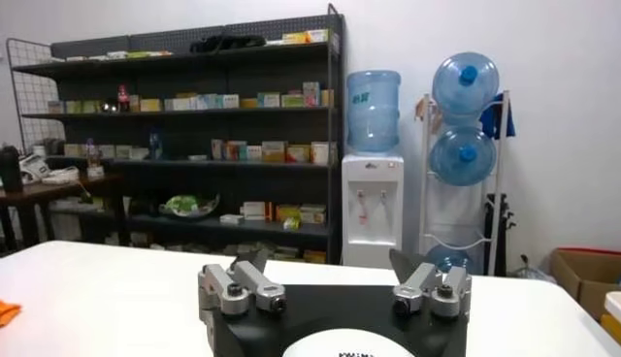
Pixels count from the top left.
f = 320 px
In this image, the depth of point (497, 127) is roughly 4.7 feet.
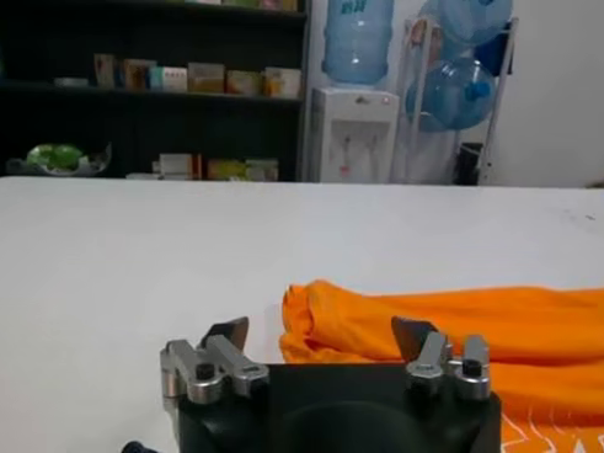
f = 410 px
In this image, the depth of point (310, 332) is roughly 0.9 feet.
